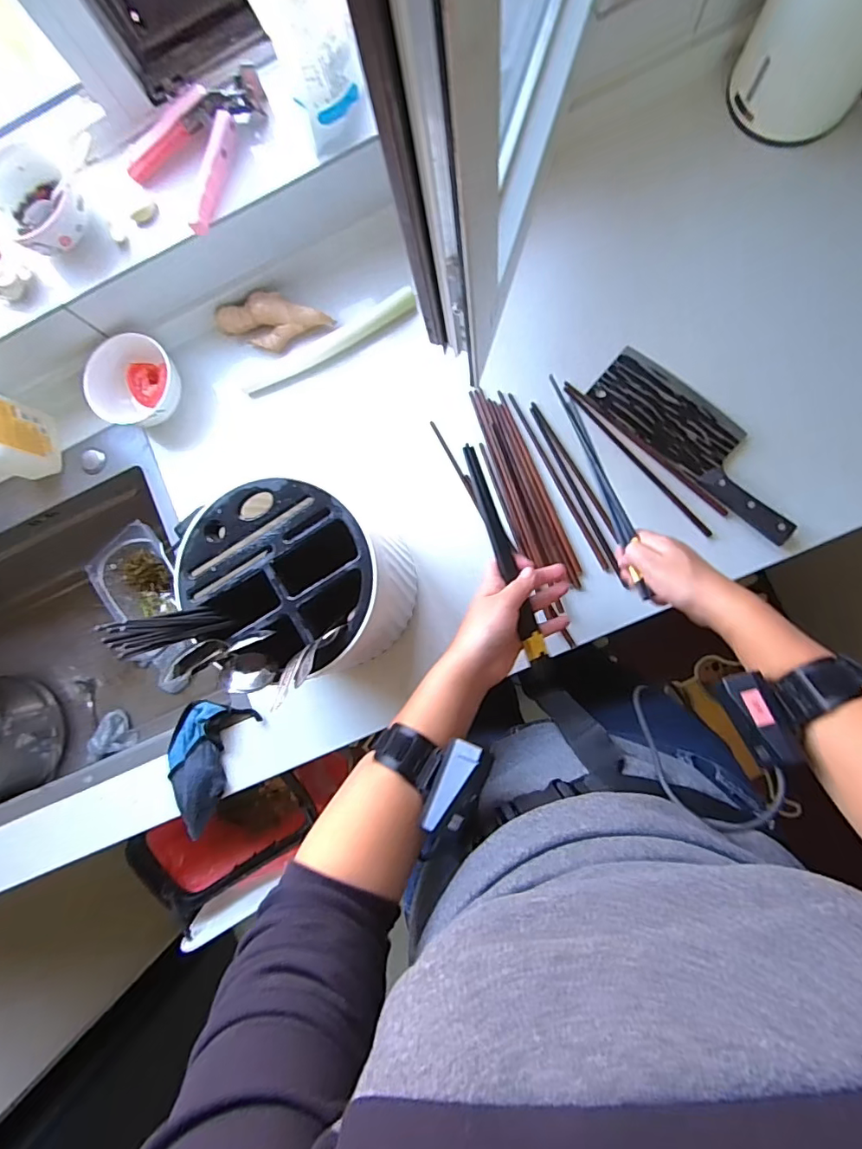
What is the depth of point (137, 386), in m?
0.628
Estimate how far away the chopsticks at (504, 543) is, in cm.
50.8
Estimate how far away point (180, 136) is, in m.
0.549
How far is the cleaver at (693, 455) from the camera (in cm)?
60.5
